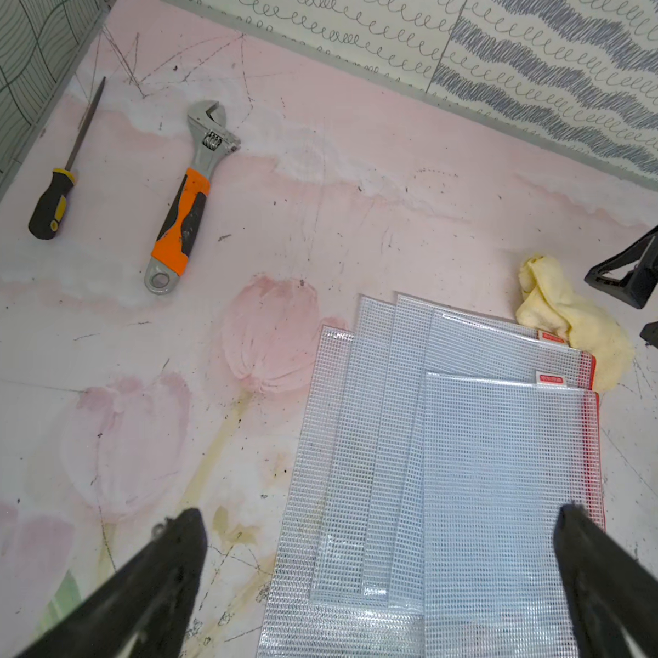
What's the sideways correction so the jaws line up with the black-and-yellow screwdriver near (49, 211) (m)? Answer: About 0.267 m to the left, I think.
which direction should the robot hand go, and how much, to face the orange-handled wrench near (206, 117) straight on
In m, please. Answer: Slide 0.173 m to the left and 0.091 m up.
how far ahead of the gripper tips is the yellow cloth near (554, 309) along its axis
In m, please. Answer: About 0.285 m along the axis.
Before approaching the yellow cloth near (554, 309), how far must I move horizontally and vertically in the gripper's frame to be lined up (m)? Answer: In gripper coordinates, pointing the fingers straight at the yellow cloth near (554, 309) calls for a shift of 0.181 m to the right and 0.075 m down.
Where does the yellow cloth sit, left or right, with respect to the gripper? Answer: Right, no doubt.
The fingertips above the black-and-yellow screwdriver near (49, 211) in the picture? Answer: No.
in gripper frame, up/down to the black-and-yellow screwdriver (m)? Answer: Target offset 0.028 m up.
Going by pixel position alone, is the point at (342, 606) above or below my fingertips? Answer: The point at (342, 606) appears below the fingertips in the picture.
